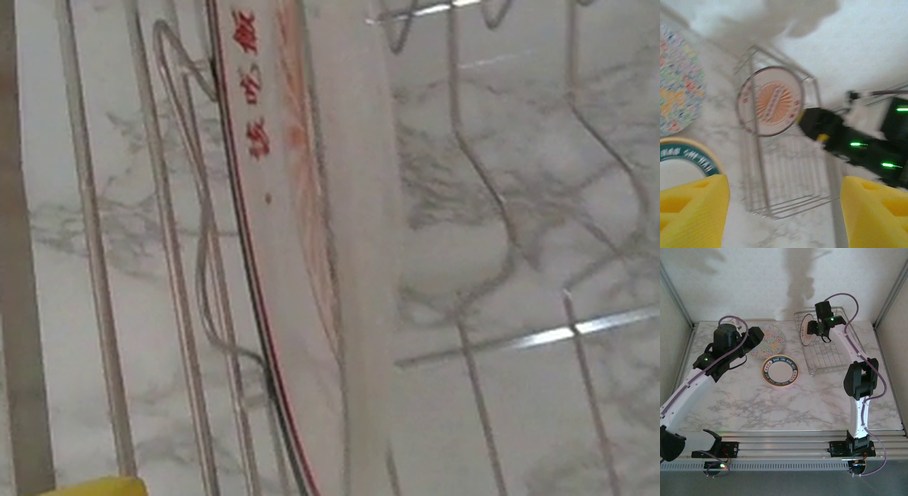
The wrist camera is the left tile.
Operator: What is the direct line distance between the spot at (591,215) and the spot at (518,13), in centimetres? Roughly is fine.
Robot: Approximately 8 centimetres.
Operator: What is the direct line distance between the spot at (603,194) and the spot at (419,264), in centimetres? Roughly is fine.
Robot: Approximately 7 centimetres.
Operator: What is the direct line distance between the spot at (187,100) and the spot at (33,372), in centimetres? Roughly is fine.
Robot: Approximately 11 centimetres.
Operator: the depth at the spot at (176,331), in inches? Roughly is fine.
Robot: 11 inches or so.
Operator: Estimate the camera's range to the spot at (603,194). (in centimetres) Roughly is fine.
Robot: It's roughly 27 centimetres from the lens.
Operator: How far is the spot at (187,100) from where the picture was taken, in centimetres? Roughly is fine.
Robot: 30 centimetres from the camera.
